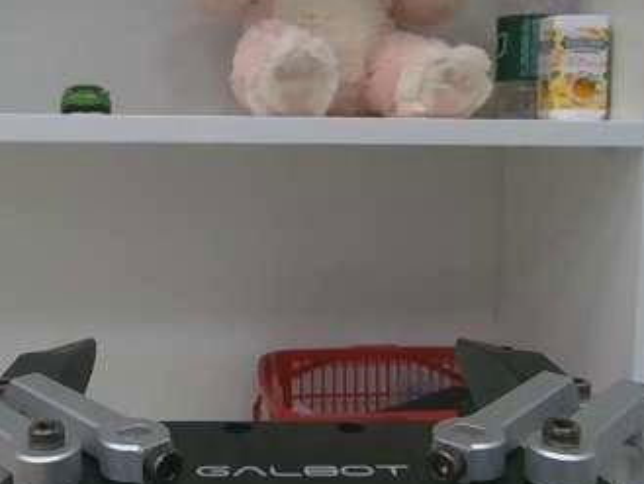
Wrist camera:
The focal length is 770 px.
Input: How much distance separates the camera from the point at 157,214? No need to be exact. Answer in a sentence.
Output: Along the camera's viewing axis, the point at 157,214 is 0.74 meters out.
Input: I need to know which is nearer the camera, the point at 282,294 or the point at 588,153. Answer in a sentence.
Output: For the point at 282,294 versus the point at 588,153, closer to the camera is the point at 588,153.
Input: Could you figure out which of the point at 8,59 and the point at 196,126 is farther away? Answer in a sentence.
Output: Of the point at 8,59 and the point at 196,126, the one sitting further away is the point at 8,59.
